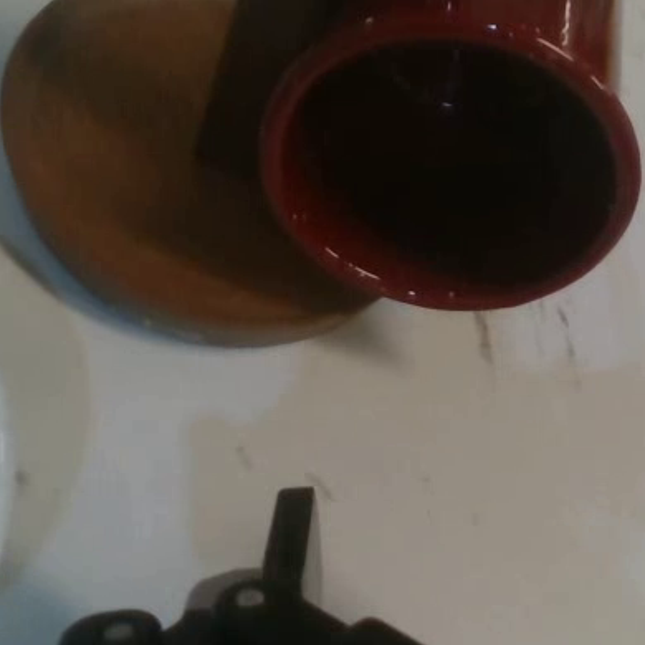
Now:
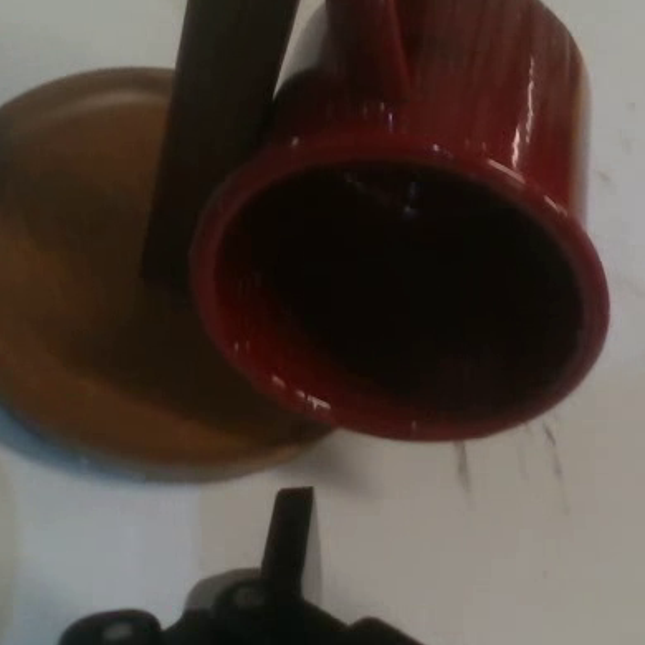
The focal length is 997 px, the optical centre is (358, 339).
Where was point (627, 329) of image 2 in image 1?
[637, 226]
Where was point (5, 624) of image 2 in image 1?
[84, 462]
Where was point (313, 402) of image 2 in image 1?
[360, 272]
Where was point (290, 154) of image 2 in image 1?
[362, 31]
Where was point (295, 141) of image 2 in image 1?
[369, 20]
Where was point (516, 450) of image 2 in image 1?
[534, 331]
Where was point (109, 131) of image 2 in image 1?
[162, 21]
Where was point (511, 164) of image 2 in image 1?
[561, 43]
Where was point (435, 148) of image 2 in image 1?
[493, 27]
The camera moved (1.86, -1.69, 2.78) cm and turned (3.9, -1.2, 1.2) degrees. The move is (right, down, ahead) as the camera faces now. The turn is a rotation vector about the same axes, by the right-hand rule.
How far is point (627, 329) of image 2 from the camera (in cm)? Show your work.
In image 1: (637, 226)
Lens distortion: small
Without the rotation = (637, 226) rotated by (-3.9, 1.2, -1.2) degrees = (656, 288)
Disparity in y = 288 - 329 = -41 px
Pixels from centre = 288 - 339 = -51 px
Depth = (focal length * move down - pixels from centre * move ahead) / disparity = (997 * (-1.69) - (-51) * 2.78) / (-41) = (-1684.93 - (-141.78)) / (-41) = -1543.15 / (-41) = 37.6 cm
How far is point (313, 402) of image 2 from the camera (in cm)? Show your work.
In image 1: (360, 272)
Lens distortion: small
Without the rotation = (360, 272) rotated by (-3.9, 1.2, -1.2) degrees = (380, 340)
Disparity in x = 380 - 313 = 67 px
Pixels from centre = 380 - 358 = 22 px
Depth = (focal length * move right - pixels from centre * move ahead) / disparity = (997 * 1.86 - 22 * 2.78) / 67 = (1854.42 - 61.16) / 67 = 1793.26 / 67 = 26.8 cm
